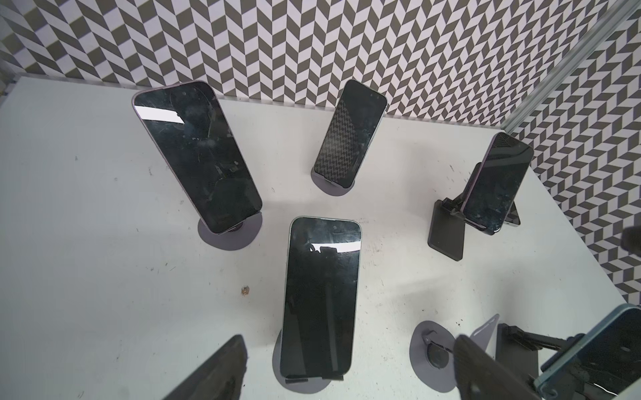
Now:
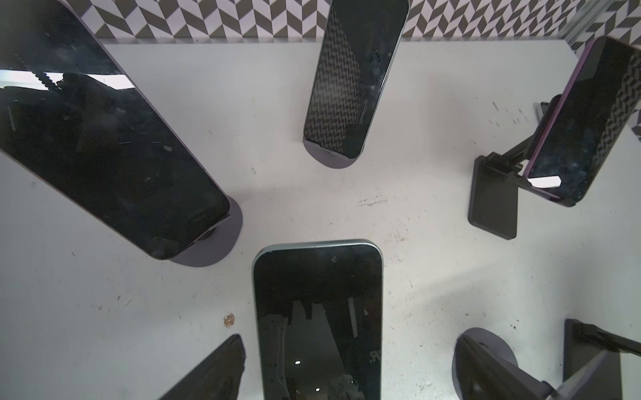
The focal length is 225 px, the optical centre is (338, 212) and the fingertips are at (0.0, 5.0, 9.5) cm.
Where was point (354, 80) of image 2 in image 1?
[352, 139]
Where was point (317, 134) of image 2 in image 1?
[324, 171]
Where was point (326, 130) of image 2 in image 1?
[330, 168]
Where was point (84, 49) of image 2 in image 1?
[211, 107]
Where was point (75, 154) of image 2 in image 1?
[190, 159]
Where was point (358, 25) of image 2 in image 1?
[356, 109]
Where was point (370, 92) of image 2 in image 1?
[361, 147]
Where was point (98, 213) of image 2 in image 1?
[190, 194]
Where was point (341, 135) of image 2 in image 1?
[339, 173]
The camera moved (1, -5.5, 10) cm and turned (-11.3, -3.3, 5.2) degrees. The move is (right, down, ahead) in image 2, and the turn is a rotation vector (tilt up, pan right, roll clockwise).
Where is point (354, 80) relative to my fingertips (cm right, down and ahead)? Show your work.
Same point in image 1: (352, 139)
Lens distortion: small
Without the rotation = (352, 139) rotated by (11.3, 3.3, -5.2) degrees = (357, 84)
Shift in y = 84 − 80 = 4 px, too small to triangulate
Depth by eye ≈ 24.0 cm
Right of the camera ≈ 1.7 cm
Down from the camera ≈ -13.3 cm
Offset = (right, down, depth) − fingertips = (1.7, -13.3, 24.0) − (0.0, 5.0, 9.5) = (1.7, -18.3, 14.5) cm
Between the fingers? no
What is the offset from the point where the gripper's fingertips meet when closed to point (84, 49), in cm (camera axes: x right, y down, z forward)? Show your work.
Same point in image 1: (211, 107)
Lens distortion: small
Without the rotation = (211, 107) rotated by (11.3, 3.3, -5.2) degrees = (203, 65)
Shift in x = 203 − 84 = 119 px
Pixels from centre = 203 − 338 = -135 px
Depth = (focal length × move right − pixels from centre × move ahead) / shift = (225 × 1 − (-135) × 10) / 119 = (225 − (-1350)) / 119 = 1575 / 119 = 13.2 cm
Right of the camera ≈ -14.9 cm
Down from the camera ≈ -8.9 cm
Offset = (right, down, depth) − fingertips = (-14.9, -8.9, 13.2) − (0.0, 5.0, 9.5) = (-14.9, -13.9, 3.7) cm
Between the fingers? no
